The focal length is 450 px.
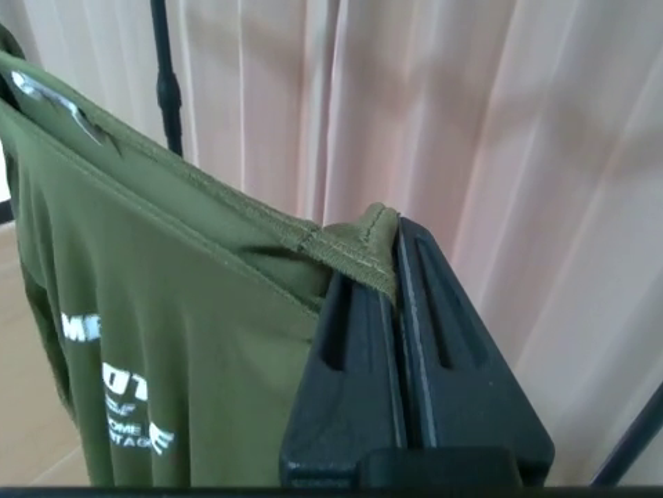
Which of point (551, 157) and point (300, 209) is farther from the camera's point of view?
point (300, 209)

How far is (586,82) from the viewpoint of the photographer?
538 mm

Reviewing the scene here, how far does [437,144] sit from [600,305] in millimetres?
360

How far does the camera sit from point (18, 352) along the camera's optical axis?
42.69 inches

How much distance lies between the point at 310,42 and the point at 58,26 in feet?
1.985

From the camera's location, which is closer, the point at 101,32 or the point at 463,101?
the point at 463,101

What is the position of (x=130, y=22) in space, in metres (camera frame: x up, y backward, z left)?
(0.404, -0.813, 0.358)

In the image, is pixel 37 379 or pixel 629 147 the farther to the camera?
pixel 37 379

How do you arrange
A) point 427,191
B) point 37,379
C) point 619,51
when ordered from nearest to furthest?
point 619,51
point 427,191
point 37,379

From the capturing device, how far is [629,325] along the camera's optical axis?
67.6cm

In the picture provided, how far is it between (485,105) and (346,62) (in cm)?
21.9

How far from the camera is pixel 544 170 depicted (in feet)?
2.010

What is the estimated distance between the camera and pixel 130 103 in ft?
3.063

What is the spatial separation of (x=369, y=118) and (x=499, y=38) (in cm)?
22.4

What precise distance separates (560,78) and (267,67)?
45.0 cm

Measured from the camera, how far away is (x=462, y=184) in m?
0.709

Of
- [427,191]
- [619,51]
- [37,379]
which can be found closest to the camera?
[619,51]

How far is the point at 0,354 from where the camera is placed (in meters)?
1.076

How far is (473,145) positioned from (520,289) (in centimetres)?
25.3

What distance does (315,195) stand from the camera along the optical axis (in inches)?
32.40

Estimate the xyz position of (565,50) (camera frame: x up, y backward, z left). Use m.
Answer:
(0.244, -0.533, -0.289)

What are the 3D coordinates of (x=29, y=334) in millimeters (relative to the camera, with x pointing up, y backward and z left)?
(-209, -1130, 741)

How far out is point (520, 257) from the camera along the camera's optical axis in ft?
2.291
